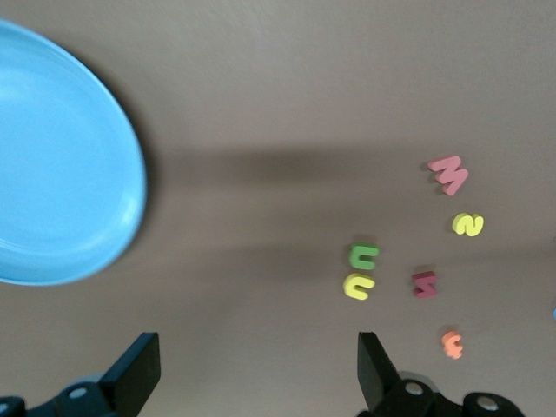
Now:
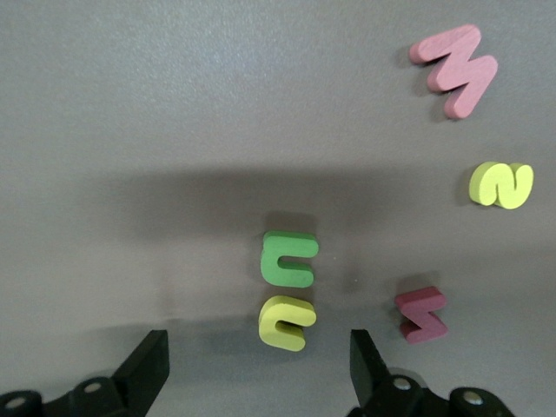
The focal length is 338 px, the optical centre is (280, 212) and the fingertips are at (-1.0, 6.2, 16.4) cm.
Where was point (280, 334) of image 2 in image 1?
[355, 291]
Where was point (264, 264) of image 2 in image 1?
[352, 258]
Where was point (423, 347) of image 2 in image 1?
[425, 301]
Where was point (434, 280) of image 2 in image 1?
[432, 268]
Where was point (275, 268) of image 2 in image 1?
[357, 260]
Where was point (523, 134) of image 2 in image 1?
[480, 201]
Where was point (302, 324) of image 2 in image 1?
[367, 287]
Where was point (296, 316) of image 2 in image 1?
[364, 283]
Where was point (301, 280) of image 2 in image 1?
[368, 266]
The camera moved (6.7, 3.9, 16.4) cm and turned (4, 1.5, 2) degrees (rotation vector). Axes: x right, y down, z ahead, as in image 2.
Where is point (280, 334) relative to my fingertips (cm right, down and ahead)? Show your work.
Same point in image 1: (355, 291)
Lens distortion: small
Corrected for the turn = (355, 291) rotated by (-4, -1.5, -2) degrees = (350, 313)
Parallax in x = 350 - 280 = 70 px
Pixels from centre = 350 - 280 = 70 px
Depth = (focal length × move right - pixels from centre × move ahead) / parallax = (338 × 6.7 - 70 × 16.4) / 70 = (2264.6 - 1148) / 70 = 1116.6 / 70 = 16.0 cm
Right of the camera = (x - centre x) × depth / focal length = (280 - 280) × 16.0 / 338 = 0.0 cm
Down from the camera = (y - centre y) × depth / focal length = (334 - 212) × 16.0 / 338 = 5.8 cm
Offset = (right, down, depth) - fingertips = (0.0, 5.8, 16.0) - (-1.0, 6.2, 16.4) = (1.0, -0.4, -0.4) cm
Between the fingers? yes
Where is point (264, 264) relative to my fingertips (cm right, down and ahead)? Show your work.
Same point in image 1: (352, 258)
Lens distortion: small
Corrected for the turn = (352, 258) rotated by (-4, -1.5, -2) degrees = (346, 280)
Parallax in x = 346 - 264 = 82 px
Pixels from centre = 346 - 280 = 66 px
Depth = (focal length × move right - pixels from centre × move ahead) / parallax = (338 × 6.7 - 66 × 16.4) / 82 = (2264.6 - 1082.4) / 82 = 1182.2 / 82 = 14.4 cm
Right of the camera = (x - centre x) × depth / focal length = (264 - 280) × 14.4 / 338 = -0.7 cm
Down from the camera = (y - centre y) × depth / focal length = (264 - 212) × 14.4 / 338 = 2.2 cm
Offset = (right, down, depth) - fingertips = (-0.7, 2.2, 14.4) - (-1.0, 6.2, 16.4) = (0.3, -4.0, -2.0) cm
Between the fingers? no
